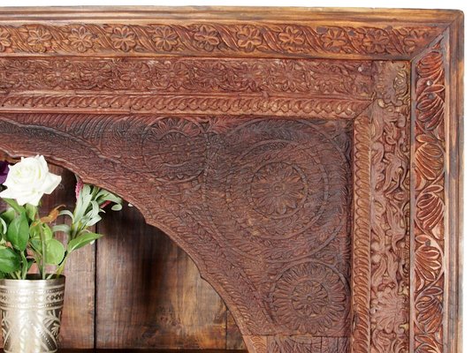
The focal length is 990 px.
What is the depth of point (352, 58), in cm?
143.2
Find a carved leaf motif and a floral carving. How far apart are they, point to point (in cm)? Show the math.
Carved leaf motif: at (428, 260), depth ≈ 142.2 cm
Floral carving: at (309, 299), depth ≈ 144.7 cm
Offset across the image ≈ 17.9 cm
Depth offset = 144.7 - 142.2 = 2.5 cm
Straight-line distance = √(offset across the image² + depth offset²) = √(17.9² + 2.5²) = 18.1 cm
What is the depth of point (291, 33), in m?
1.418
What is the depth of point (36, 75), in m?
1.430
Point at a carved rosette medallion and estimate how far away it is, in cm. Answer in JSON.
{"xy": [280, 188], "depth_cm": 144.5}
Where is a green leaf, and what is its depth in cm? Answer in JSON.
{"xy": [19, 232], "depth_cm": 150.4}
